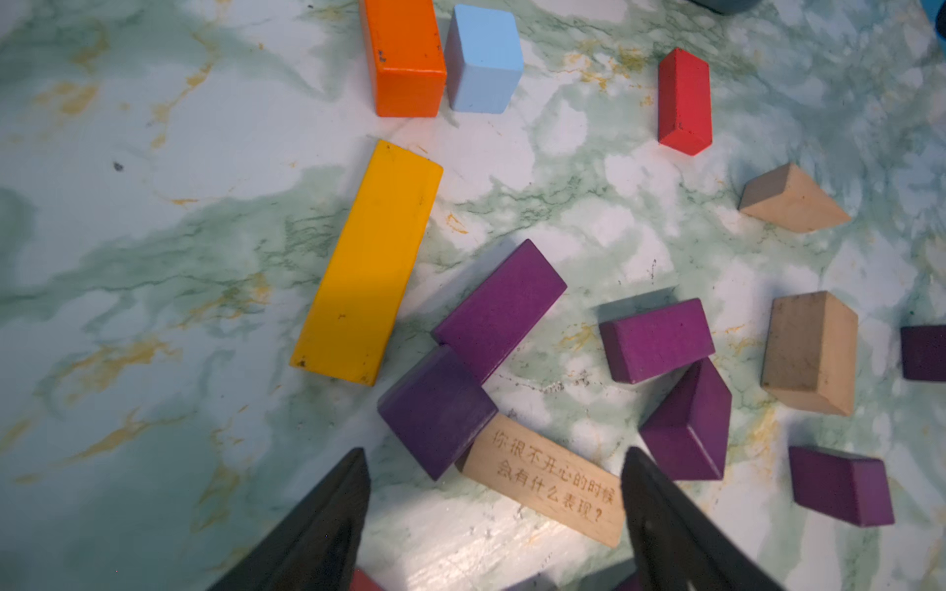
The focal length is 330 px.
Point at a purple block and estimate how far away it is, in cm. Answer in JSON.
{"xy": [488, 325], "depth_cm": 14.1}
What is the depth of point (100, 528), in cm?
10.4
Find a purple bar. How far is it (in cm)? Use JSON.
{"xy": [655, 341], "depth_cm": 16.8}
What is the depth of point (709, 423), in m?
0.16
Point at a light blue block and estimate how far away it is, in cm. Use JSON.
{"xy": [484, 50], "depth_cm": 14.9}
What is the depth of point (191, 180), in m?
0.13
